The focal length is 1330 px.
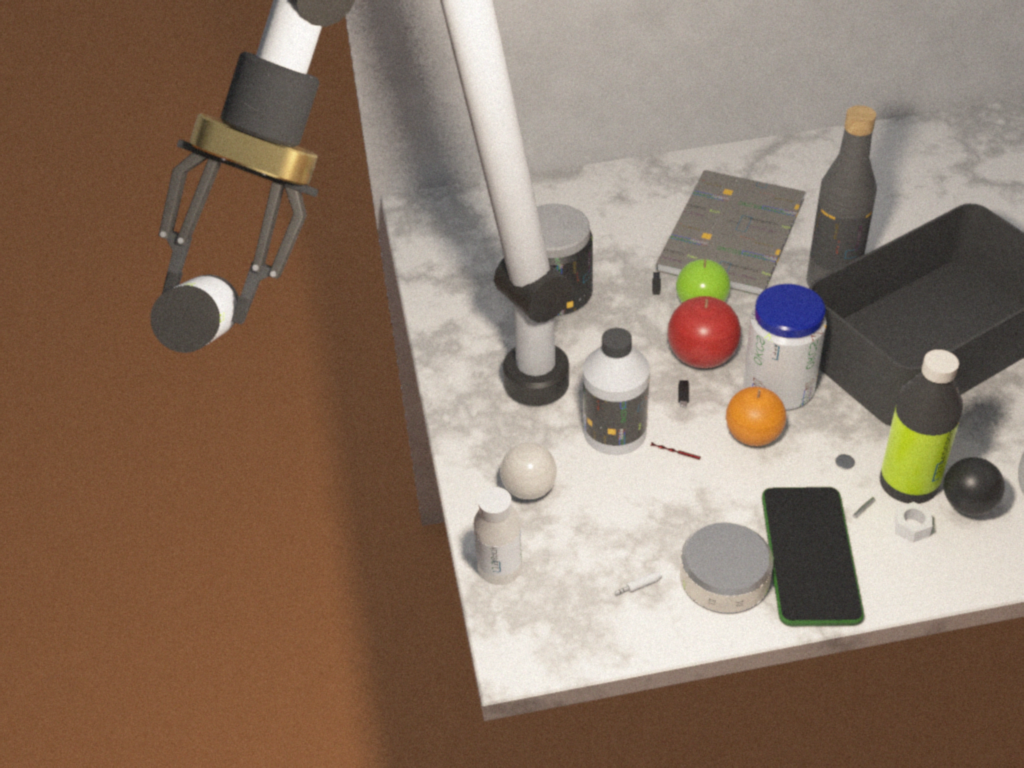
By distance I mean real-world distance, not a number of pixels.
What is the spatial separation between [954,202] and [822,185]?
28.0 cm

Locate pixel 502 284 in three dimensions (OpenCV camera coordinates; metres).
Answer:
(-0.010, -0.100, 1.339)

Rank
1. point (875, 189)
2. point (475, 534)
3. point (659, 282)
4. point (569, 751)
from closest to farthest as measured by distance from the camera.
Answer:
point (475, 534) < point (875, 189) < point (659, 282) < point (569, 751)

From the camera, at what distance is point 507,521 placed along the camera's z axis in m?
1.213

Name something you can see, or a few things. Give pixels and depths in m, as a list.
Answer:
- bottle [615,395]: 1.308 m
- ball [528,470]: 1.298 m

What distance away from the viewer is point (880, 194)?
5.410 feet

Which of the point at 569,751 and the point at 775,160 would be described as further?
the point at 569,751

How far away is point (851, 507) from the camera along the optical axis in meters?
1.313

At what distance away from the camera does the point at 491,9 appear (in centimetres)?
107.8

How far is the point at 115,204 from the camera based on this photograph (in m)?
2.810

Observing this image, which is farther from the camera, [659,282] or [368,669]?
[368,669]

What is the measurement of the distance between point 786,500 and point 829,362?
0.190 metres

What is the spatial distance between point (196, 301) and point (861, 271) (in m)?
0.757

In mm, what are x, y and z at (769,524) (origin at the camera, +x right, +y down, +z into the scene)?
(250, 136, 1293)

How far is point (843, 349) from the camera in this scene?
4.564 ft

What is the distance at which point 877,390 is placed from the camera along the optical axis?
137.1 cm

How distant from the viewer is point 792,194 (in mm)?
1636

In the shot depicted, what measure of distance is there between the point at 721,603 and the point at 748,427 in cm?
20.2
